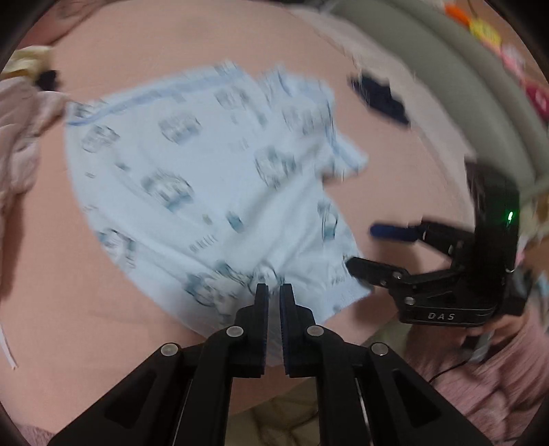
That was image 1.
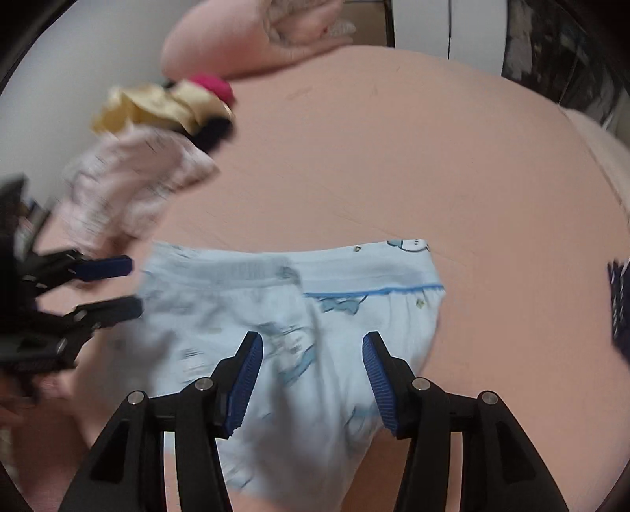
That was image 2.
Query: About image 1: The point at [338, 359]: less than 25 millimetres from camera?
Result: nope
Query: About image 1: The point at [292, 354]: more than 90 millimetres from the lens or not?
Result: nope
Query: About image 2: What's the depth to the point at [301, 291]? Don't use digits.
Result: one hundred forty-five millimetres
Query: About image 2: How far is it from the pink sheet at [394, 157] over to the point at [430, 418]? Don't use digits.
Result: two hundred seven millimetres
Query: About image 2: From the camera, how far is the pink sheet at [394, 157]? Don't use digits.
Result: one hundred ninety-seven millimetres
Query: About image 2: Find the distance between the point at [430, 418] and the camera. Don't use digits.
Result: fifty-six millimetres
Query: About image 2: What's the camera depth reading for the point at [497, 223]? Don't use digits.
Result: one hundred forty-six millimetres
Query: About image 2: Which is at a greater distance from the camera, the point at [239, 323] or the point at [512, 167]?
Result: the point at [512, 167]
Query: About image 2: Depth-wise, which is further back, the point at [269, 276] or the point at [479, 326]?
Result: the point at [269, 276]
